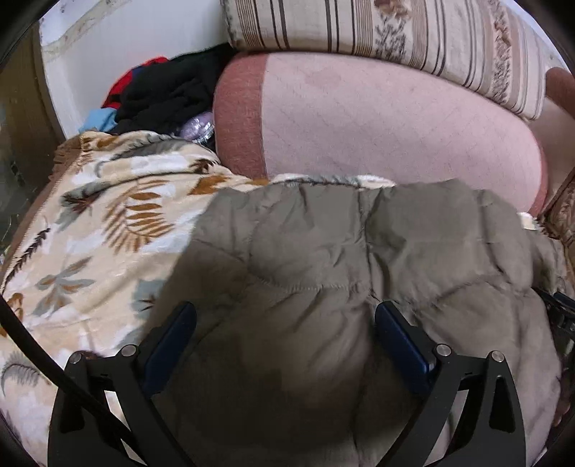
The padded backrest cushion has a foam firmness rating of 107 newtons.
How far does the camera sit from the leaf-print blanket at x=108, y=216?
0.255 m
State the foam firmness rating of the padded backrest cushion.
The backrest cushion has a foam firmness rating of 107 newtons.
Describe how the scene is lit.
The scene is lit by fairly soft, even light, with gentle shadows in the folds of the fabric.
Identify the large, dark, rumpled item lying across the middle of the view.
It is a piece of dark grey-brown fabric, possibly a garment.
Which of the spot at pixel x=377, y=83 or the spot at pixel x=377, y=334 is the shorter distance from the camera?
the spot at pixel x=377, y=334
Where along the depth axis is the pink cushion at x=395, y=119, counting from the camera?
0.257 m
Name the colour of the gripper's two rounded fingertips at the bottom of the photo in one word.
Black
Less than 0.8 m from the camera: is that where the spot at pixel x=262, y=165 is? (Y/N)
Y
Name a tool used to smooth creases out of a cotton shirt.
A clothes iron
